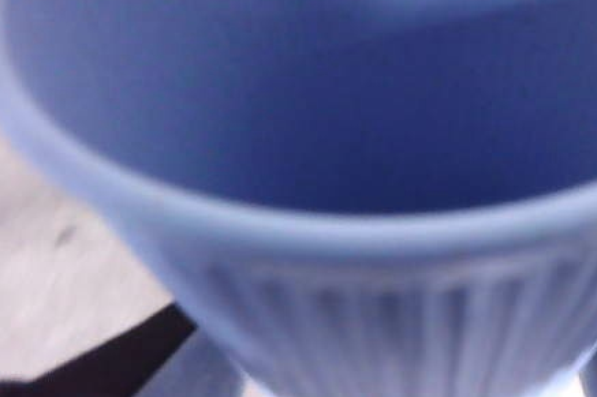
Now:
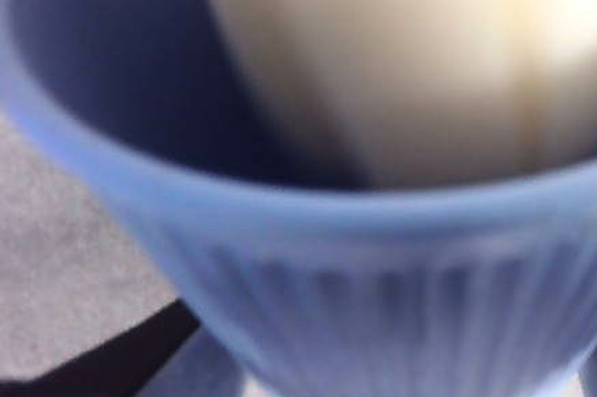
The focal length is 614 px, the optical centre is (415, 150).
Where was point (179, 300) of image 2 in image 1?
on the gripper
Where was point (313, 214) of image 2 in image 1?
moved
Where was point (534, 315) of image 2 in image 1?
moved
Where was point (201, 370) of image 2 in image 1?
on the gripper
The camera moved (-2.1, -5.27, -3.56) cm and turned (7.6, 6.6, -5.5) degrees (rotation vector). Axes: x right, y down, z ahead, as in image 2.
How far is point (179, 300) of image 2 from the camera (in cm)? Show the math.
Match in image 1: it moves with the camera, so can't triangulate
Depth by eye ≈ 10.3 cm
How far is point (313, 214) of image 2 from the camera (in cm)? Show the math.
Match in image 1: it moved, so can't triangulate
Depth by eye ≈ 4.8 cm
